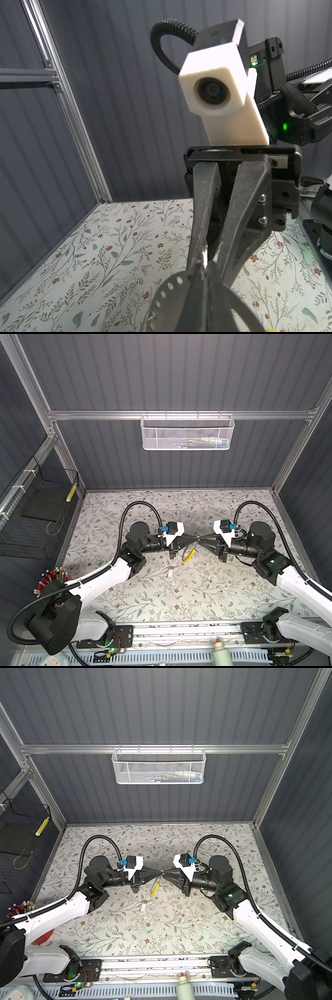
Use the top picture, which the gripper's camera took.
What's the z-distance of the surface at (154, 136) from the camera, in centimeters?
roughly 71.5cm
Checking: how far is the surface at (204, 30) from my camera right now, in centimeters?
roughly 11.0cm
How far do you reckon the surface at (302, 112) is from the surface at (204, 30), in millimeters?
roughly 156mm
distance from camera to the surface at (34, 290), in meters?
roughly 0.514m
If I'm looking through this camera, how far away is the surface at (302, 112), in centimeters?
roughly 18.8cm
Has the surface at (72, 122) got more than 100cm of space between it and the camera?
no
